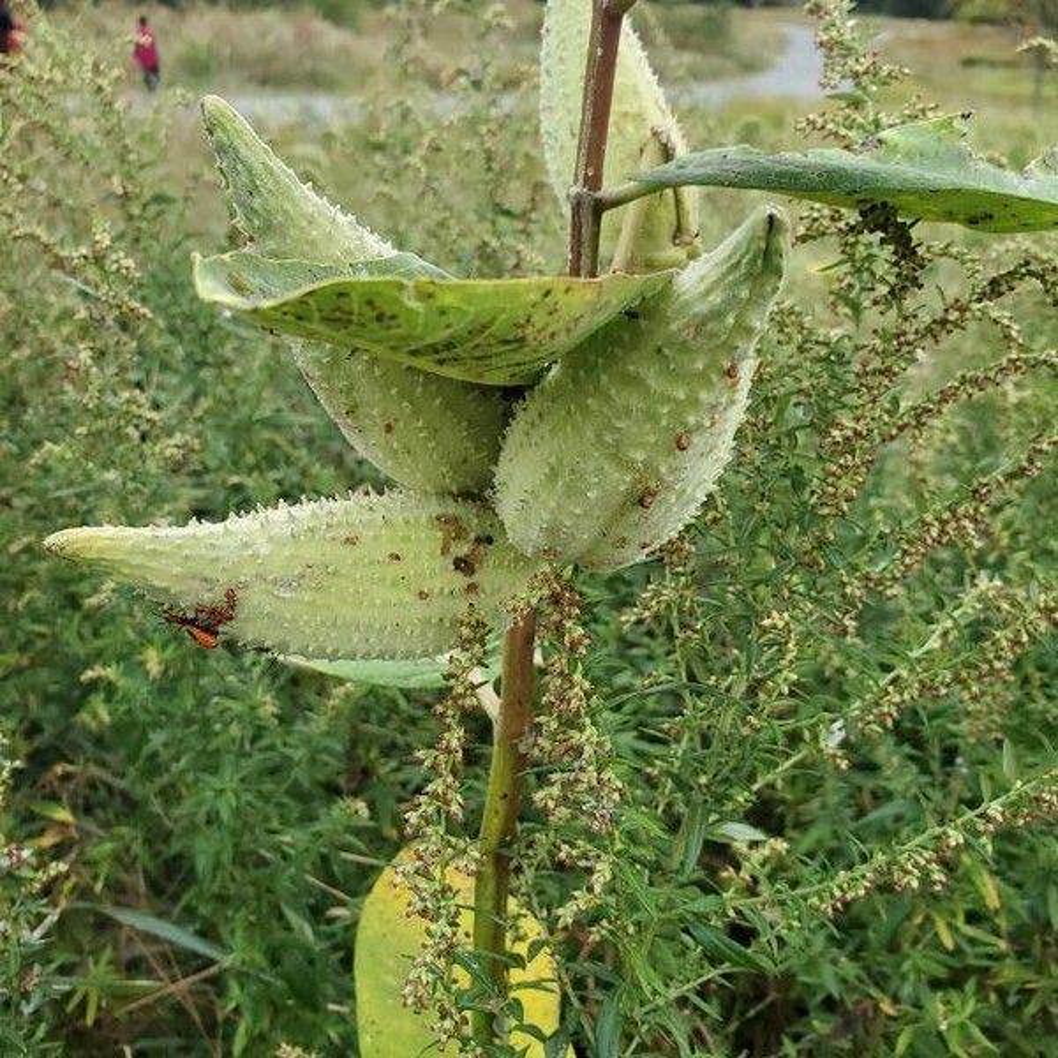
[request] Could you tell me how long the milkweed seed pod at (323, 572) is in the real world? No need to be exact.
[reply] 0.10 meters.
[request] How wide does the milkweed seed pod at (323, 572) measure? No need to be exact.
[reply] 0.03 meters.
